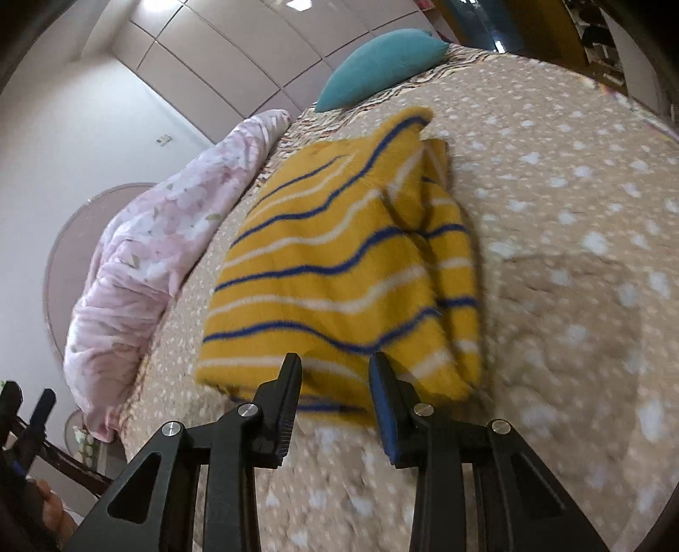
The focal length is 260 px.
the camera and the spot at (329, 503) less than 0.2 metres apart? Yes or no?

yes

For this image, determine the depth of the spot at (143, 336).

roughly 0.594 metres

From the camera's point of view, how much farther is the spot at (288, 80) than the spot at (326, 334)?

roughly 1.398 metres

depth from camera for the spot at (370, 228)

roughly 0.121 metres

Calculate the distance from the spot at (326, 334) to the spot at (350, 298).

roughly 0.022 metres

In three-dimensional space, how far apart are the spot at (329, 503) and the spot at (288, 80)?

roughly 2.303 metres

